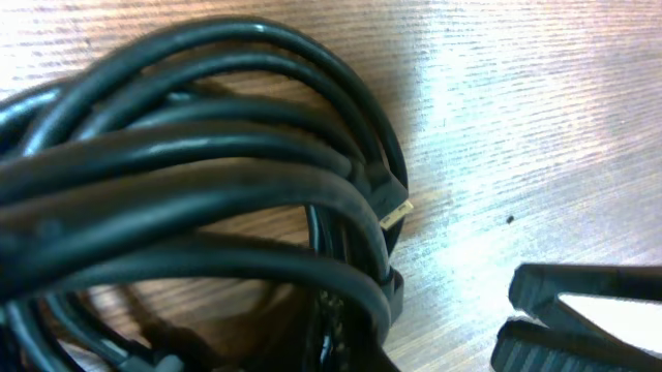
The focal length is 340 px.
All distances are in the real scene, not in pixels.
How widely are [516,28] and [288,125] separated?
10.5 centimetres

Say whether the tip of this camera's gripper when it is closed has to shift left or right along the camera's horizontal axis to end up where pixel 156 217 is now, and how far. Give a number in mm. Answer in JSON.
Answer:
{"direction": "left", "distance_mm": 23}

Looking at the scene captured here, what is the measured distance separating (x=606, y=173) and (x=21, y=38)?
0.255 meters

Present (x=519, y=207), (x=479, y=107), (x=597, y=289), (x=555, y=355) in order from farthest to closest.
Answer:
(x=519, y=207), (x=479, y=107), (x=597, y=289), (x=555, y=355)

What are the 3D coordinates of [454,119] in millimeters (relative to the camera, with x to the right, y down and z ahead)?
(48, -26, 130)

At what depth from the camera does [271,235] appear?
11.0 centimetres

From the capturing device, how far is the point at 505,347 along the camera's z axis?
0.096 m

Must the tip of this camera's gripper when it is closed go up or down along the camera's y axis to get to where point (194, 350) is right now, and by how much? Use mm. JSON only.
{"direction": "down", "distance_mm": 20}

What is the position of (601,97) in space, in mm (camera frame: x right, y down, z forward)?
(136, -45, 168)

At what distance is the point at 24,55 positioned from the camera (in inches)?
2.86

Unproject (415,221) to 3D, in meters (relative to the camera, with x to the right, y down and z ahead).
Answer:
(0.034, 0.014, 0.136)

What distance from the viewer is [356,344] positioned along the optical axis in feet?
0.205

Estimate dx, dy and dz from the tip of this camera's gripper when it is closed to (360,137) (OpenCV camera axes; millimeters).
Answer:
(10, -49, 11)

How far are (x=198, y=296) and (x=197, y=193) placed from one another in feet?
0.222

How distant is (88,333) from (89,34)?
7.5cm

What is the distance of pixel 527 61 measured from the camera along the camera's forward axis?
13.8 centimetres

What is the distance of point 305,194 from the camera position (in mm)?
64

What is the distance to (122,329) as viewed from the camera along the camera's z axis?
0.098 metres

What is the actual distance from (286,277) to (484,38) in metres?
0.117

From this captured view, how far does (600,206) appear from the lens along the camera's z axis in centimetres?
19.8

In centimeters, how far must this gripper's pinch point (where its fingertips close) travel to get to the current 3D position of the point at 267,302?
3.1

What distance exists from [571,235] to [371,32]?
172 mm

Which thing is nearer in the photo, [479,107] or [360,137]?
[360,137]

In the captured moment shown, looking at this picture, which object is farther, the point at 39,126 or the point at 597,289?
the point at 597,289

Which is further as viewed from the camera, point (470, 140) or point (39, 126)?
point (470, 140)

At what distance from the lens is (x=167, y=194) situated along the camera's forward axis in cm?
4.8

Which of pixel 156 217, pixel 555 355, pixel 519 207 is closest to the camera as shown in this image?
pixel 156 217
